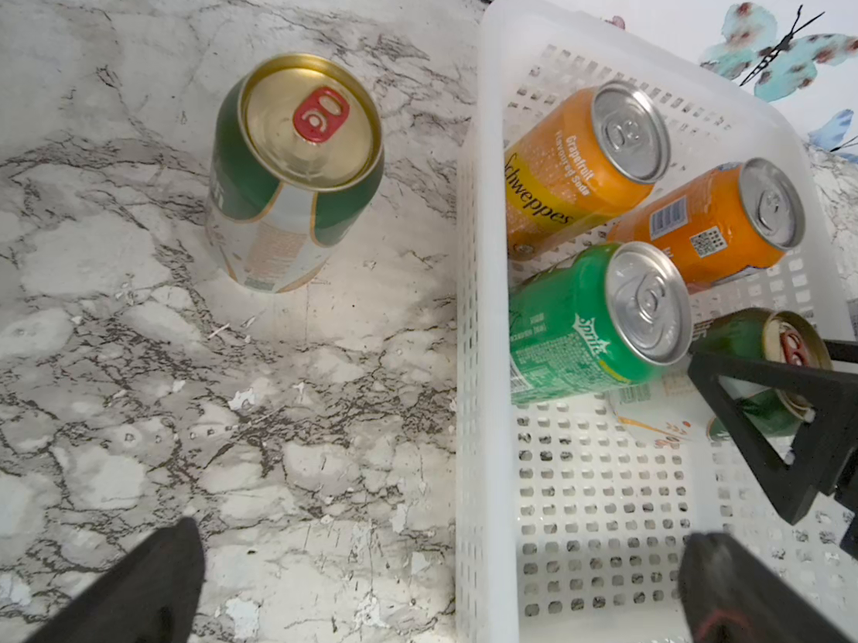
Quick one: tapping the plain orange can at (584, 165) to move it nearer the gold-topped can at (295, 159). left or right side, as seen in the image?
right
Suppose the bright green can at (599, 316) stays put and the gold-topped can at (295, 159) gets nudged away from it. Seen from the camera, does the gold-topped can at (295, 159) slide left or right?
left
